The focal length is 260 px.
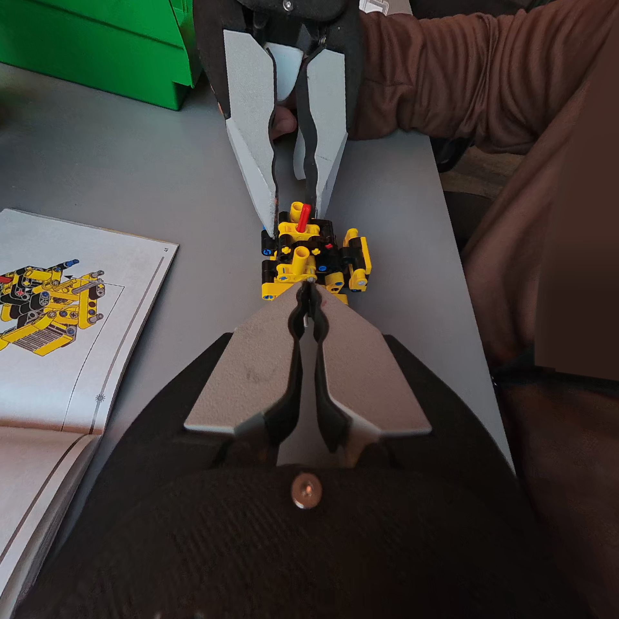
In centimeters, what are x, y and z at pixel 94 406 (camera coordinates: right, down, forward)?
(-10.6, 4.8, 12.8)

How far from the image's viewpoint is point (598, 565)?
0.423ft

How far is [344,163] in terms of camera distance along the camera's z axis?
26.5cm

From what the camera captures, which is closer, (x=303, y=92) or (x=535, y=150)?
(x=303, y=92)

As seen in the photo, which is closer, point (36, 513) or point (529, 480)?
point (36, 513)

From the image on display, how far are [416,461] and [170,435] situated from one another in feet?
0.19

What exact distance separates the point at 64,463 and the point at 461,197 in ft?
1.50

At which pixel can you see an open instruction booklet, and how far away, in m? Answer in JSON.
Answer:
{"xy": [67, 301], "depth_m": 0.145}

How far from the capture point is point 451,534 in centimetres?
4.4

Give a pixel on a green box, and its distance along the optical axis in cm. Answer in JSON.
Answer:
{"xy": [93, 50], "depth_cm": 19.7}

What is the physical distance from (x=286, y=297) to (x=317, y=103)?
120 mm

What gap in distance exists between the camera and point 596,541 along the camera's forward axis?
0.13 metres

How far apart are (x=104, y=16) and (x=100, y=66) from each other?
38mm

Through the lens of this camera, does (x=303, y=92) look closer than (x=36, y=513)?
No

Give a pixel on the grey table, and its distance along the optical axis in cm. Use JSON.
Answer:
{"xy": [133, 174], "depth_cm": 19.7}

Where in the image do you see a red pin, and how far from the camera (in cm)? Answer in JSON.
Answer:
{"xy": [303, 217], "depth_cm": 14.3}

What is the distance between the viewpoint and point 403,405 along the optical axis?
0.07 metres

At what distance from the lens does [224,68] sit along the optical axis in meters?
0.13

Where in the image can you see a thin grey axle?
(306, 319)

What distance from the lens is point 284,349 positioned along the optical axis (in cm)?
8.8

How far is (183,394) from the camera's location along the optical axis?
73 millimetres

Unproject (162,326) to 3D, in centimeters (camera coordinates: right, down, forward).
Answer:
(-8.8, 1.0, 15.6)
